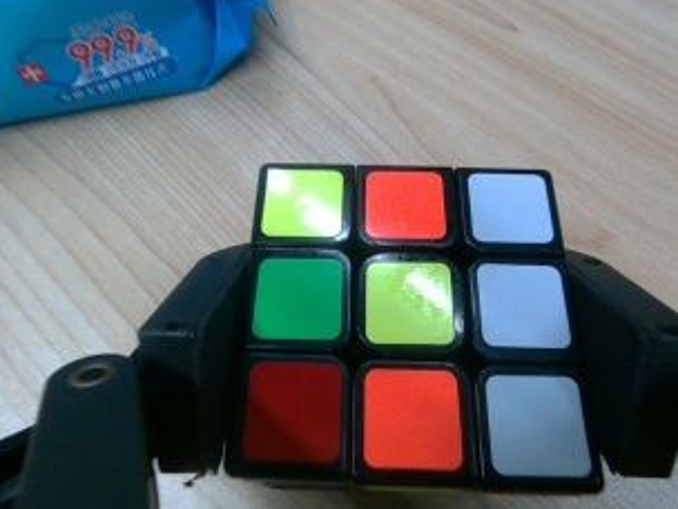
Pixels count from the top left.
[request] In this image, which is closer: the scrambled colour cube at pixel (411, 315) or point (239, 219)?
(a) the scrambled colour cube at pixel (411, 315) (b) point (239, 219)
[reply] (a)
[request] Guess how far point (239, 289) is from the lens.
(a) 3 inches (b) 2 inches
[reply] (a)
[request] Point (505, 150) or point (235, 318), farther from camera?
(a) point (235, 318) (b) point (505, 150)
[reply] (b)
[request] Depth-wise, point (676, 27) or point (558, 347): which comes first?
(a) point (558, 347) (b) point (676, 27)
[reply] (a)
[request] Along the viewing direction, how far away is point (509, 257)? Round it.
[reply] 3 inches
